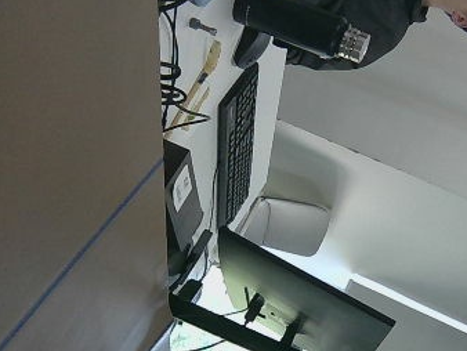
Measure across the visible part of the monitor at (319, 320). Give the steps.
Actual size ≈ 31.4 cm
Endpoints: (220, 266), (374, 350)
Size in pixels = √((374 − 220)² + (350 − 266)²) = 175 px
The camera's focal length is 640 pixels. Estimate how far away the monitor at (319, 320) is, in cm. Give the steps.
Depth = focal length × actual size ÷ size in pixels = 640 × 31.4 ÷ 175 = 114.8 cm
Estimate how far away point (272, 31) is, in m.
1.06
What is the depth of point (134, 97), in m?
0.64
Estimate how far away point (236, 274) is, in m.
1.16
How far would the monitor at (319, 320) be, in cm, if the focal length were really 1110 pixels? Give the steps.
Depth = focal length × actual size ÷ size in pixels = 1110 × 31.4 ÷ 175 = 199.2 cm
